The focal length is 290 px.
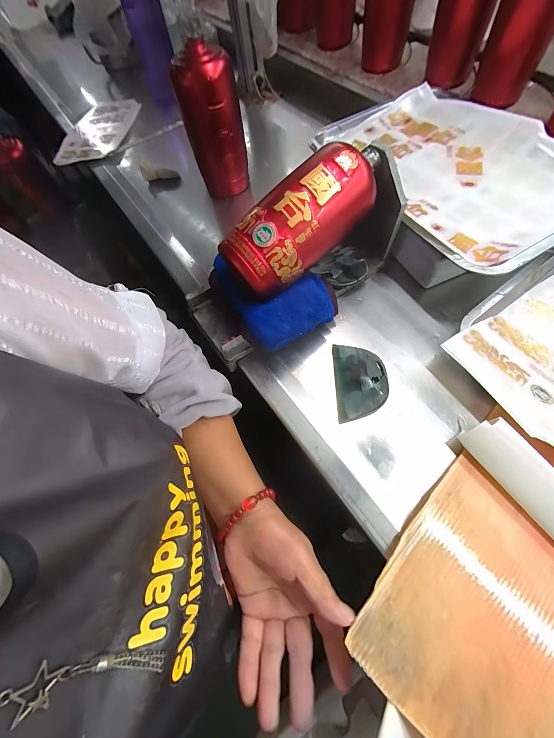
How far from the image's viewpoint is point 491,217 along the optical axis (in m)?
0.356

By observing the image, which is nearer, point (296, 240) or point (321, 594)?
point (321, 594)

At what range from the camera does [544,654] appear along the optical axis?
0.685 ft

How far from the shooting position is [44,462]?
14.9cm

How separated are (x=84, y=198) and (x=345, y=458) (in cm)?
96.7

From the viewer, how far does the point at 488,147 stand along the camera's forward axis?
413 mm

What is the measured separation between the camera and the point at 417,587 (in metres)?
0.232

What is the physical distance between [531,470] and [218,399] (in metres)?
0.282

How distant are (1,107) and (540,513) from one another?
182.7 cm

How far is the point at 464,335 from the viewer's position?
31.5 cm

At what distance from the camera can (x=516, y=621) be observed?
0.220 metres

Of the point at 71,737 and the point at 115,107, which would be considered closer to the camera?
the point at 71,737

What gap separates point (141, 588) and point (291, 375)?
0.229 m

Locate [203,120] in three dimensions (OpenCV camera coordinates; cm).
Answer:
(-10.0, -33.8, 39.8)

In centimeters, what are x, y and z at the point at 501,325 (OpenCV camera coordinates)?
(25.8, -5.0, 33.6)

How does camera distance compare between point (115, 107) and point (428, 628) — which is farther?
point (115, 107)

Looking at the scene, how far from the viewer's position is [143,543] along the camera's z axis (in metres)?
0.172

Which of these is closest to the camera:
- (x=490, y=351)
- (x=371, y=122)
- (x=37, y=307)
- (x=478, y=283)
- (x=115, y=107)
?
(x=37, y=307)

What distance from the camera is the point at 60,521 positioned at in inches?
5.16

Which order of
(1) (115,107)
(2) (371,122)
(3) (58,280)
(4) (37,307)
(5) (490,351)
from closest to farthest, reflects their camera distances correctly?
(4) (37,307) < (3) (58,280) < (5) (490,351) < (2) (371,122) < (1) (115,107)

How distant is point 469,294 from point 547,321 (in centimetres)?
8.5

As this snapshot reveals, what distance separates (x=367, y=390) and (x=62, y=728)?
304 millimetres

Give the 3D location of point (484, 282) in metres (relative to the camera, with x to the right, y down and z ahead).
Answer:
(0.252, -0.105, 0.355)
